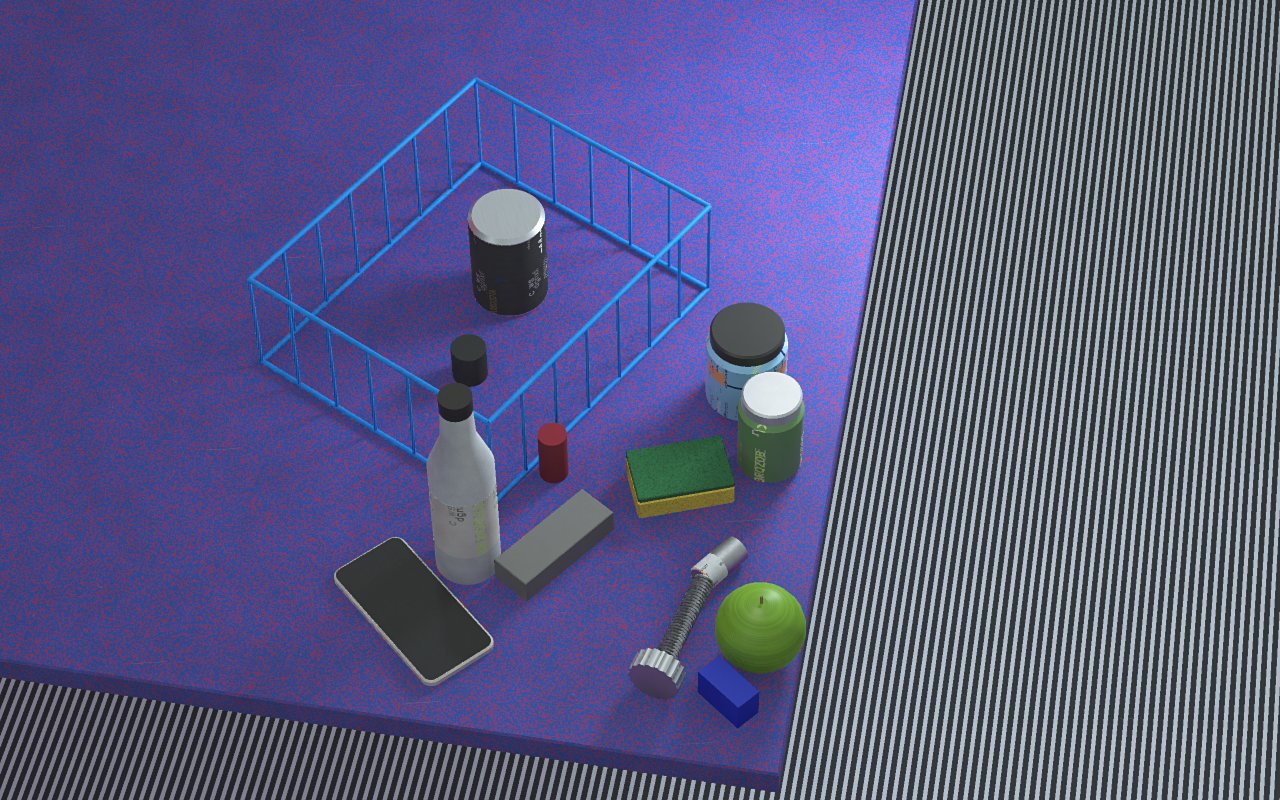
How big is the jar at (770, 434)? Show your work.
Real size ≈ 10.7 cm
Opposite edges: (769, 482), (772, 372)
Size in pixels = √((772 - 769)² + (482 - 372)²) = 110 px
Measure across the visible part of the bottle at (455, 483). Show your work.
Real size ≈ 5.9 cm
Opposite edges: (428, 486), (495, 480)
Size in pixels = √((495 - 428)² + (486 - 480)²) = 67 px
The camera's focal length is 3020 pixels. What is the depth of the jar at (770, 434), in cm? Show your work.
Depth = focal length × real size / size in pixels = 3020 × 10.7 / 110 = 293.8 cm
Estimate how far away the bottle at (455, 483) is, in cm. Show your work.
Depth = focal length × real size / size in pixels = 3020 × 5.9 / 67 = 265.9 cm
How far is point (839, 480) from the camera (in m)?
3.789
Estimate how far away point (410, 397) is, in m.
2.771
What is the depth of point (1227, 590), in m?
3.675
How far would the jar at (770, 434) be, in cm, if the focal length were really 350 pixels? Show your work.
Depth = focal length × real size / size in pixels = 350 × 10.7 / 110 = 34.0 cm
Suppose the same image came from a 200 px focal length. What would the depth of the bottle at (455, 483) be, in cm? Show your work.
Depth = focal length × real size / size in pixels = 200 × 5.9 / 67 = 17.6 cm
